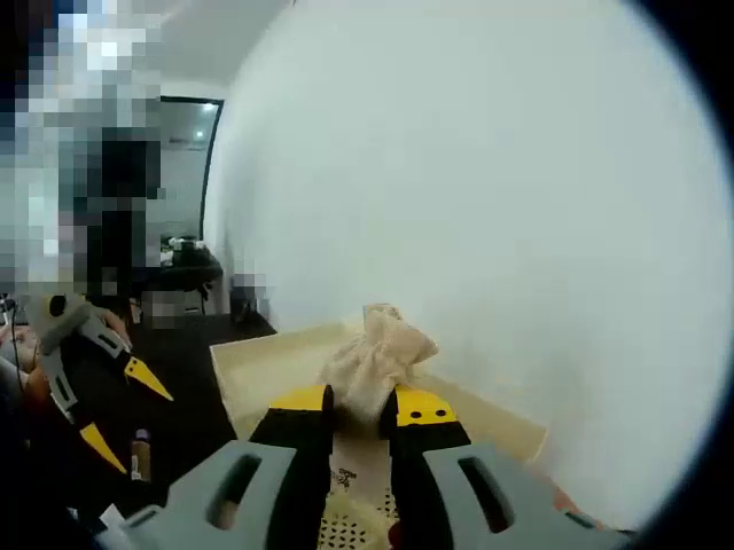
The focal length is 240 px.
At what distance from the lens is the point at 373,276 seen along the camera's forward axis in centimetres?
34.0

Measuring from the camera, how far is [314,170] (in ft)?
1.435

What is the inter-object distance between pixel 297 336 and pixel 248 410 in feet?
0.532

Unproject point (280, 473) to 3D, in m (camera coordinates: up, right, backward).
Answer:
(-0.051, -0.022, -0.044)

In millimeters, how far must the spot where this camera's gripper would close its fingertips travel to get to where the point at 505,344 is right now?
153

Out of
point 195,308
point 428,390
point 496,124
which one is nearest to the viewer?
point 496,124

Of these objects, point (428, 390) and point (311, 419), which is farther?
point (428, 390)

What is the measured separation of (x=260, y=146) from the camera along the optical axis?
0.681 meters

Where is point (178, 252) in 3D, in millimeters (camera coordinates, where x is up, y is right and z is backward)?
(125, -1065, -1085)

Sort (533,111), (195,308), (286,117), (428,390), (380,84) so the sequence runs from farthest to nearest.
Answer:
(195,308)
(286,117)
(380,84)
(428,390)
(533,111)

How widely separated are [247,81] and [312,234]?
135.6 centimetres

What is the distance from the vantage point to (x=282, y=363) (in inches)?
10.22

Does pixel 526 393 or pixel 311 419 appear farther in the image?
pixel 526 393

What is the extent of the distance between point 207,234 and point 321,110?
1810 mm

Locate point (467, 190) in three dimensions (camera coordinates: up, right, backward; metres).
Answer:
(0.088, 0.108, -0.230)

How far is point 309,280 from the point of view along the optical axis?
470mm

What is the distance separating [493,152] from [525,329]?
17.9cm

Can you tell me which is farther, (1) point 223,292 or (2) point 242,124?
(1) point 223,292

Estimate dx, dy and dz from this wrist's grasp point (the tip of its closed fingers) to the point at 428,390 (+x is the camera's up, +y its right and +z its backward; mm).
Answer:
(-82, 64, -131)

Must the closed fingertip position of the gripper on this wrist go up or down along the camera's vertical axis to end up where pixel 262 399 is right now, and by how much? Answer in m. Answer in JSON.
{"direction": "down", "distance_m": 0.062}

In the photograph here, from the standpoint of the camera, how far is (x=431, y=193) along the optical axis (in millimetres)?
262

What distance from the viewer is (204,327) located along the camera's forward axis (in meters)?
0.559

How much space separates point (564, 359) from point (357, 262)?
11.83 inches

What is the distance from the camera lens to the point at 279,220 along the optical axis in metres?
0.562

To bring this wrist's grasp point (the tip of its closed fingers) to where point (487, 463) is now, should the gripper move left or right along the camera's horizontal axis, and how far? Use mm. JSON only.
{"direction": "right", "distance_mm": 23}

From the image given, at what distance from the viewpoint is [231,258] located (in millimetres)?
993

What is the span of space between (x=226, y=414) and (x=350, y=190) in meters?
0.418
